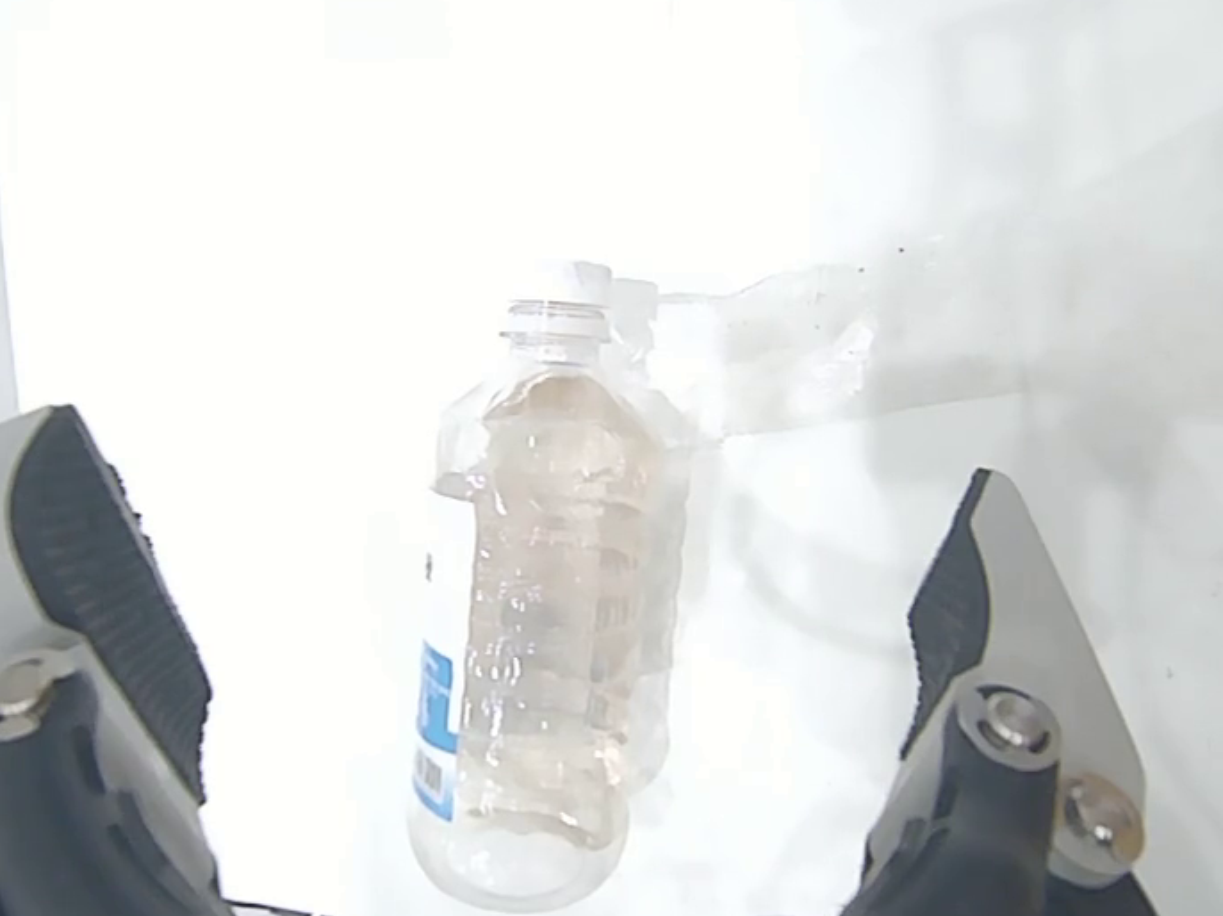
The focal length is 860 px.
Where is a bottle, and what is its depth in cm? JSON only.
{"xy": [546, 458], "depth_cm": 24.4}
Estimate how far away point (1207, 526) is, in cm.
22.4
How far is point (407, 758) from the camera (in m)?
0.307
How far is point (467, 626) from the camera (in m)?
0.230
